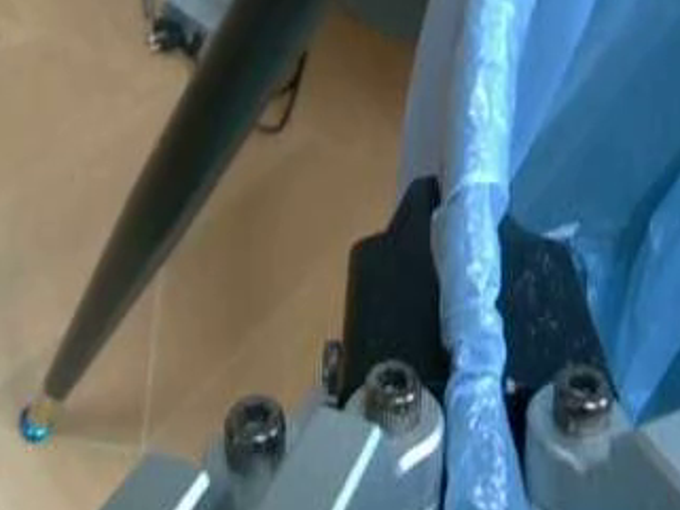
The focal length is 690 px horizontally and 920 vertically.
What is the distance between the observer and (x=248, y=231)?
3.251 feet

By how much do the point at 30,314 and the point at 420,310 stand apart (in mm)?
811

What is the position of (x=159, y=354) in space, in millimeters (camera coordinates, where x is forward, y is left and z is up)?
(887, 222, -93)

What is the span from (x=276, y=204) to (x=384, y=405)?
36.97 inches

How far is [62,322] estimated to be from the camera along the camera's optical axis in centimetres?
84.3

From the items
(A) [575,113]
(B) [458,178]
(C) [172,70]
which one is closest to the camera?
(B) [458,178]

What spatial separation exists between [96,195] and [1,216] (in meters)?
0.11

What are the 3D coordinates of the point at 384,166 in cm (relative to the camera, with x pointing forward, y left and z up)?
(113.4, -7.7, 11.0)

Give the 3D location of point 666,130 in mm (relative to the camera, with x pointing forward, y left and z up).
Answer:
(229, -113, 32)

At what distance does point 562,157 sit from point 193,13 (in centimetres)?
85.6

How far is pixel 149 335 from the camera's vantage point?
886mm

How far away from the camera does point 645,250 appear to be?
25.5 cm

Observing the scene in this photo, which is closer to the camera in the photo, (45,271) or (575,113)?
(575,113)

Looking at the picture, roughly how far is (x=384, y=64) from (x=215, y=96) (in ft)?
2.67

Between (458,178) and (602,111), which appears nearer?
(458,178)

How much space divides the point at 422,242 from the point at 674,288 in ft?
0.58

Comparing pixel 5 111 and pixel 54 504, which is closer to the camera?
pixel 54 504

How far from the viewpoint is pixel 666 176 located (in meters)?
0.24

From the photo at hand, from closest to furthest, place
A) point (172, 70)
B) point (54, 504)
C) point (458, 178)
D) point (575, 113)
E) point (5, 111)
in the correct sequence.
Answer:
point (458, 178), point (575, 113), point (54, 504), point (5, 111), point (172, 70)

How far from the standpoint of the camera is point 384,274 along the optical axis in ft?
0.38

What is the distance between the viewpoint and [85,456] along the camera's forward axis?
81.4cm

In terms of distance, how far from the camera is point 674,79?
0.711 ft

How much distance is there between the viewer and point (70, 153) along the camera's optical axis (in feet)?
2.97
